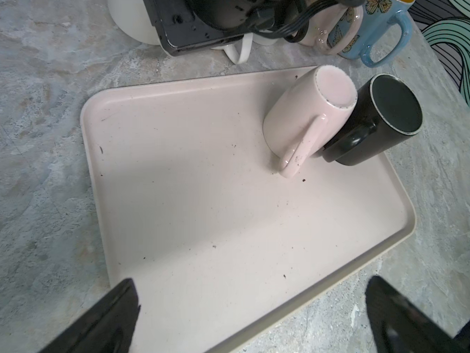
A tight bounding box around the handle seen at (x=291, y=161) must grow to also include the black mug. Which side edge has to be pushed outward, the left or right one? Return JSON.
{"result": "right"}
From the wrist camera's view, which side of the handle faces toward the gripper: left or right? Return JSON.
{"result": "left"}
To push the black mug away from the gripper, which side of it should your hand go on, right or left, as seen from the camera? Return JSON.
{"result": "left"}
